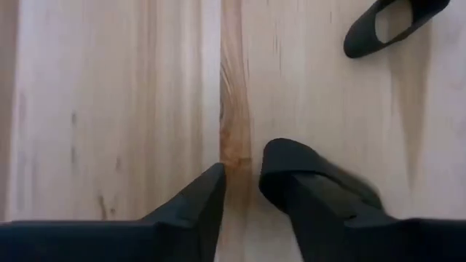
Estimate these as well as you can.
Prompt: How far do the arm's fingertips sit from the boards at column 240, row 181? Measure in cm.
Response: around 0.9 centimeters

